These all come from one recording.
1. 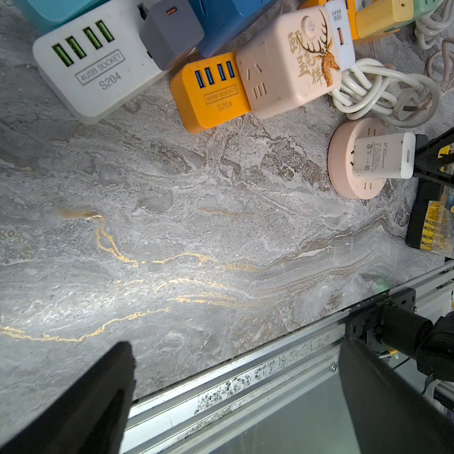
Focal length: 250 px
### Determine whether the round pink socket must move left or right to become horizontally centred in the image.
Left

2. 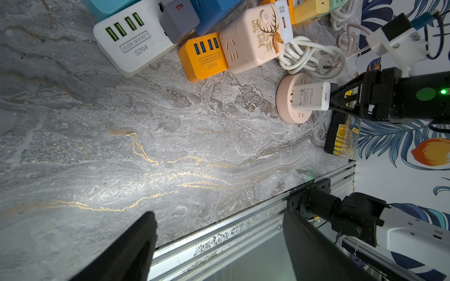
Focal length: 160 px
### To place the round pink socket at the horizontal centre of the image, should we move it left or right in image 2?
Left

